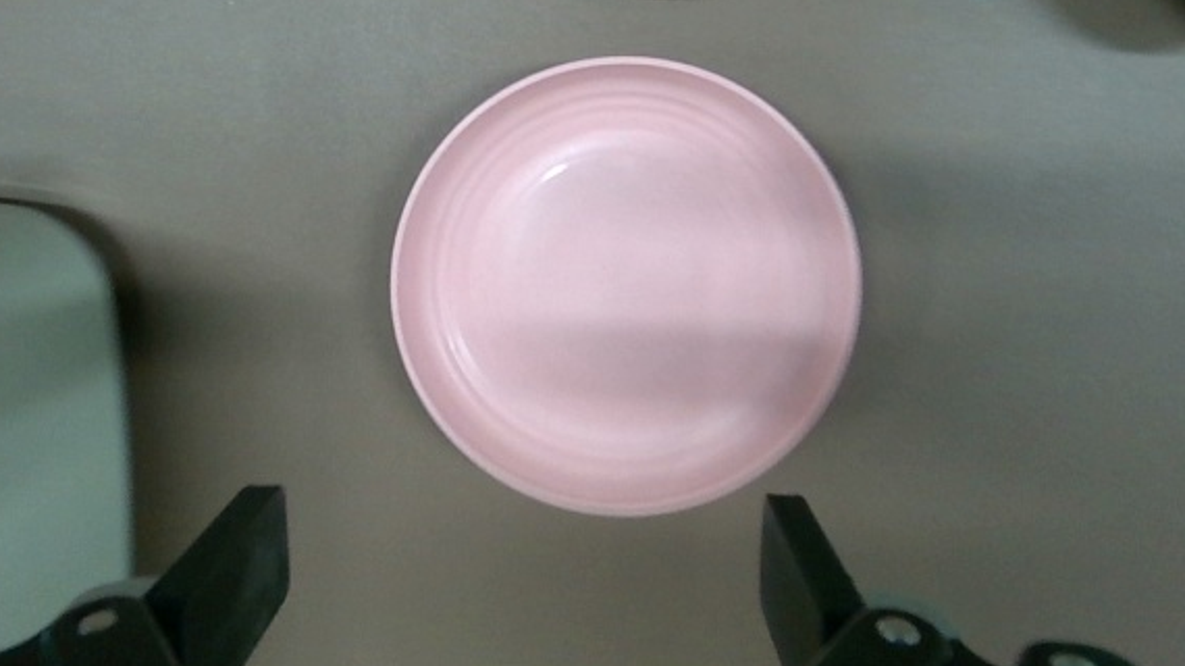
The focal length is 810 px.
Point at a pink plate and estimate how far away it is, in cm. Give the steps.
Position in the image: (626, 290)
Edge pixels: (461, 122), (789, 450)
Size in the image = sqrt((789 - 461)^2 + (450 - 122)^2) = 464 px
Real size ≈ 20.3 cm
Depth = focal length * real size / size in the image = 810 * 20.3 / 464 = 35.4 cm
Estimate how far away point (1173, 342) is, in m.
0.360
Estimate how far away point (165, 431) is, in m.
0.381
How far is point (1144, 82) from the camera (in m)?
0.342
